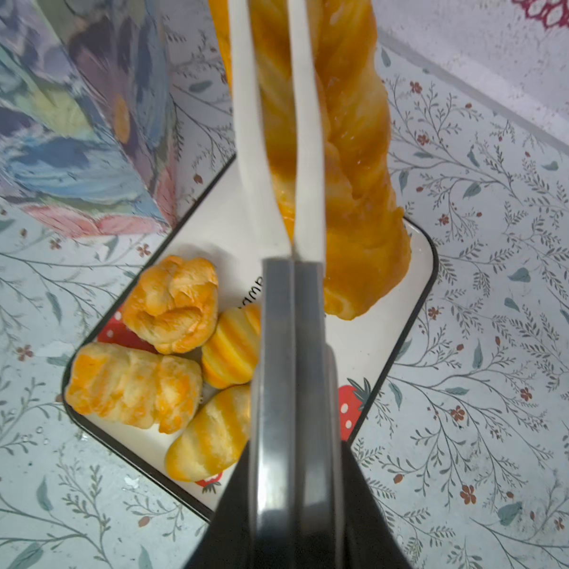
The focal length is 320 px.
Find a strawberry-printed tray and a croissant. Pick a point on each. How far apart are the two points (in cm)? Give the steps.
Strawberry-printed tray: at (211, 234), depth ≈ 35.1 cm
Croissant: at (138, 388), depth ≈ 26.7 cm
Difference across the image ≈ 13.7 cm
Depth difference = 35.1 − 26.7 = 8.4 cm
Straight-line distance = √(difference across the image² + depth difference²) = √(13.7² + 8.4²) = 16.1 cm
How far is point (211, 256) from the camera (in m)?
0.35
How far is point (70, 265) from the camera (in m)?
0.33
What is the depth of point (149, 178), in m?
0.27
